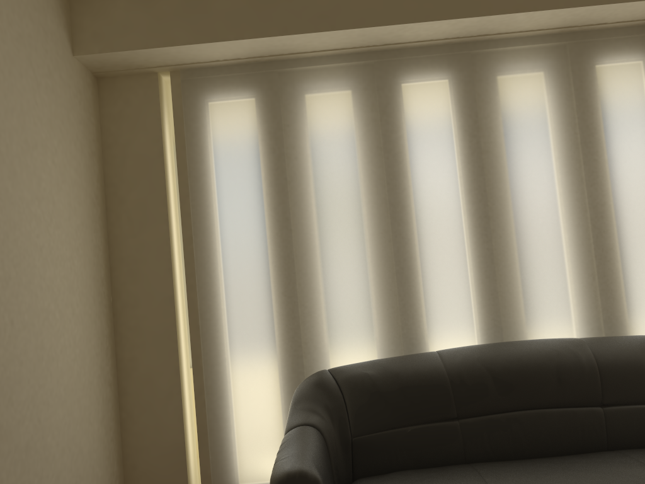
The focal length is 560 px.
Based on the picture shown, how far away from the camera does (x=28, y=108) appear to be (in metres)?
2.40

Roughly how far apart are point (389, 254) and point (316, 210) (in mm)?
475

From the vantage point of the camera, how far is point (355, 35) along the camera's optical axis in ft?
9.74

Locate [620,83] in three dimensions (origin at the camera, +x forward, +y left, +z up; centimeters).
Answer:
(313, -167, 89)

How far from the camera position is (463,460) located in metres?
2.57

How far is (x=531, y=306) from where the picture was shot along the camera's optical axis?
3.06 metres

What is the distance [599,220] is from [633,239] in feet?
0.69

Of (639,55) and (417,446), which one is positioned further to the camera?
(639,55)

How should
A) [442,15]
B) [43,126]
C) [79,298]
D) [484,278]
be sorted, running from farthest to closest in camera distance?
[484,278] → [442,15] → [79,298] → [43,126]

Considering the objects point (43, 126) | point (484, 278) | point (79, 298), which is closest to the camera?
point (43, 126)

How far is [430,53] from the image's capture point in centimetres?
316

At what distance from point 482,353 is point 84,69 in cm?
257

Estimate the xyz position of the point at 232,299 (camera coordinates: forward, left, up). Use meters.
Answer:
(3.09, 0.50, -0.32)

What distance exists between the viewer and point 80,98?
2.95 m

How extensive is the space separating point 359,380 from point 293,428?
39cm

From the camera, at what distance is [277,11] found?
2.90 m

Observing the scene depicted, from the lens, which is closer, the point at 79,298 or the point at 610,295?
the point at 79,298

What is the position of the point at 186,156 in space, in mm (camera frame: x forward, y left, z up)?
(3162, 772, 483)

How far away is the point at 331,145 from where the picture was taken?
3.13 metres

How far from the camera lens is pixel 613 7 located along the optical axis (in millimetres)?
2924

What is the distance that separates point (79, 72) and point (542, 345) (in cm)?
277

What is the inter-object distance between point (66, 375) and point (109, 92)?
1.61m

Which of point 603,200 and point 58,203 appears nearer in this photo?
point 58,203
